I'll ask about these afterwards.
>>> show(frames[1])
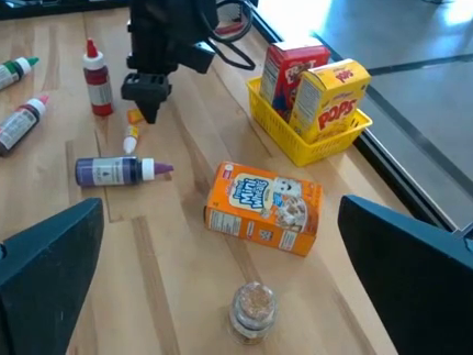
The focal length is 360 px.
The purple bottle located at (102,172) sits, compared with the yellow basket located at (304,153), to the left in the photo.
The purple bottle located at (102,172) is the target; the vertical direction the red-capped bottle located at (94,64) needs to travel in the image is down.
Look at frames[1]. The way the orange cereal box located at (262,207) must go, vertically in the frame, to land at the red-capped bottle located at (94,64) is up.
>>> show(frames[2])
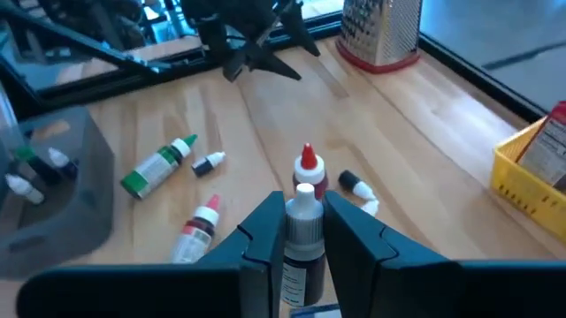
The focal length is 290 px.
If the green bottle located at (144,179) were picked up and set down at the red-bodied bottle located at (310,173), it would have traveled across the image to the right.
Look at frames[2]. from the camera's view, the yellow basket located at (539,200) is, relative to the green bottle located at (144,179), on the right.
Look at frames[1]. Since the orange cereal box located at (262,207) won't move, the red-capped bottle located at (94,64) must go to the right in the image to meet it.
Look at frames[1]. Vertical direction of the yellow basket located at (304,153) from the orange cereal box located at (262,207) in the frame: up
